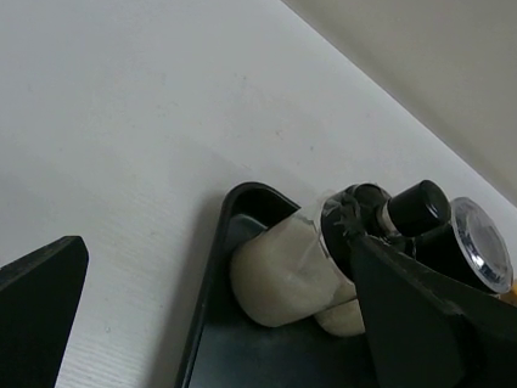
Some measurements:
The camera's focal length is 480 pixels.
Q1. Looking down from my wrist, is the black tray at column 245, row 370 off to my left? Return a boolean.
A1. False

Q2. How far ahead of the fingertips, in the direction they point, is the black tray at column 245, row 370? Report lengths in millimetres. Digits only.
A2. 22

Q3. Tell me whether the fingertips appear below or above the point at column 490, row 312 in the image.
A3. Above

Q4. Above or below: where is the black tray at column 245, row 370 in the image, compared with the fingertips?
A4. Below

